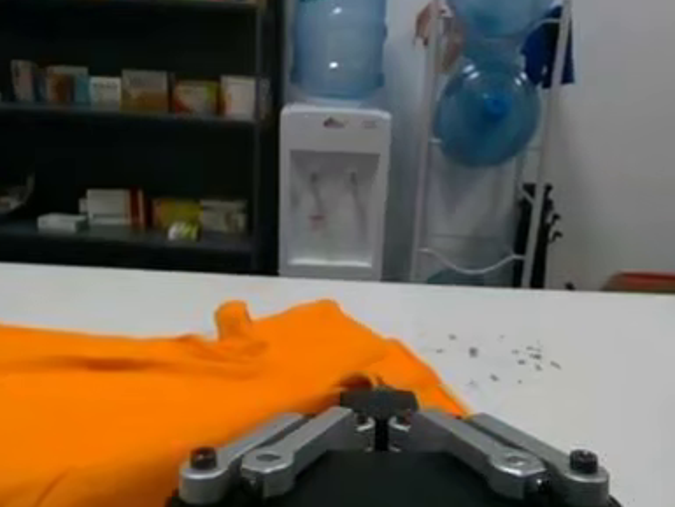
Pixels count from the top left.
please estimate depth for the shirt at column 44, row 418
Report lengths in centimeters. 38.4 cm.
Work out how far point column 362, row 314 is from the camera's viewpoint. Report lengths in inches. 22.4 in.
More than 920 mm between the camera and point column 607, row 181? Yes.
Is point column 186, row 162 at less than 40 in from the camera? No.
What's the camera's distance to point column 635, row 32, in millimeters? 1759 mm.
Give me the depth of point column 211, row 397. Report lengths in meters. 0.411 m.
